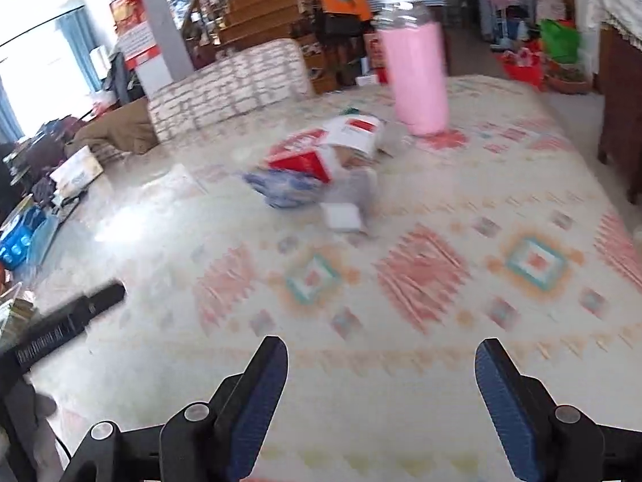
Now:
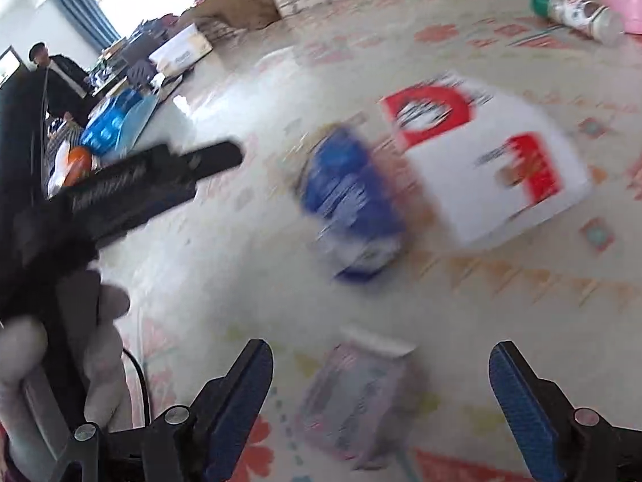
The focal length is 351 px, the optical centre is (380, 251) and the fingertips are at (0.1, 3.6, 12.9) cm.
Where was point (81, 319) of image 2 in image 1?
[24, 421]
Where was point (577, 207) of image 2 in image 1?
[332, 304]
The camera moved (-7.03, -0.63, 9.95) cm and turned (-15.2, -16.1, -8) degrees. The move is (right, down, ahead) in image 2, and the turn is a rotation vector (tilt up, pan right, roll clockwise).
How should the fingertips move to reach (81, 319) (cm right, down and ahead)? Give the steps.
Same point in image 1: (24, 421)
Lens distortion: too large to triangulate
Estimated depth ≈ 12.4 cm
Right of the camera ≈ -14.8 cm
Down from the camera ≈ 3.4 cm
From the fingertips = (right, down, depth) − fingertips = (-14.8, 3.4, 12.4) − (0.1, 3.6, 12.9) = (-14.9, -0.2, -0.5) cm
Between the fingers? no
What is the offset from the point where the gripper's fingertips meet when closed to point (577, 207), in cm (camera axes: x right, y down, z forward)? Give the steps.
Same point in image 1: (332, 304)
Lens distortion: too large to triangulate
Estimated depth ≈ 17.4 cm
Right of the camera ≈ 11.1 cm
Down from the camera ≈ -2.5 cm
From the fingertips = (right, down, depth) − fingertips = (11.1, -2.5, 17.4) − (0.1, 3.6, 12.9) = (11.0, -6.1, 4.5) cm
Between the fingers? no
